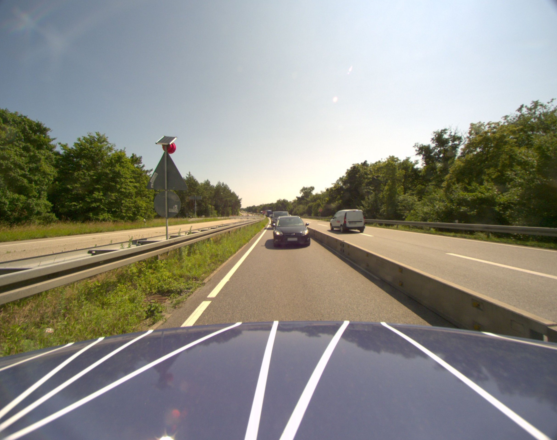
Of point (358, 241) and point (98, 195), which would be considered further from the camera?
point (98, 195)

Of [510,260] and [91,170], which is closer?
[510,260]

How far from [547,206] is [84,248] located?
797 inches

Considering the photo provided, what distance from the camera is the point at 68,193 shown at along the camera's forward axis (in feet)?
75.7

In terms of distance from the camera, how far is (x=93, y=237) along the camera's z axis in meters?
13.8

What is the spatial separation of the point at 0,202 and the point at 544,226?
31.9 m

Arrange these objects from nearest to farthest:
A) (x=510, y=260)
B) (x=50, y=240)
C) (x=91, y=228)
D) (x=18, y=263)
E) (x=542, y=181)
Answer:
(x=18, y=263) → (x=510, y=260) → (x=542, y=181) → (x=50, y=240) → (x=91, y=228)

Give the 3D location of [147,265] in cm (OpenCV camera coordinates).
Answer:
(-275, 95, 437)

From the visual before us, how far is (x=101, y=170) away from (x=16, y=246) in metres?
21.8

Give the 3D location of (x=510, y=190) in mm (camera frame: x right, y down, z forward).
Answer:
(15266, -1967, 13882)

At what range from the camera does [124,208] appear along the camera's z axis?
2630 cm

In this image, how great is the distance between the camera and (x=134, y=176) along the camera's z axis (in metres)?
29.8

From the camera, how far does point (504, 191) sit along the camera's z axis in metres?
14.0

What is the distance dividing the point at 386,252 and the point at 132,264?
8.50 meters

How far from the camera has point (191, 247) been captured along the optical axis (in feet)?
21.4

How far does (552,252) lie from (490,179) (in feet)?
46.8

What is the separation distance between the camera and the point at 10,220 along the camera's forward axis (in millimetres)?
16729

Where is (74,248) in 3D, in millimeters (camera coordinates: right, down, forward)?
(-8755, 1205, 8910)

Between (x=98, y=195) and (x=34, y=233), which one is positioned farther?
(x=98, y=195)

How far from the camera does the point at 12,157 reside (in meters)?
15.1

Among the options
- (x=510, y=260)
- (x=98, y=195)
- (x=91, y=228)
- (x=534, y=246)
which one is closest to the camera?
(x=510, y=260)

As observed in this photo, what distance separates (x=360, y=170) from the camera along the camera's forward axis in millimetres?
40474

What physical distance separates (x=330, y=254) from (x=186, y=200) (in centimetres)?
6689
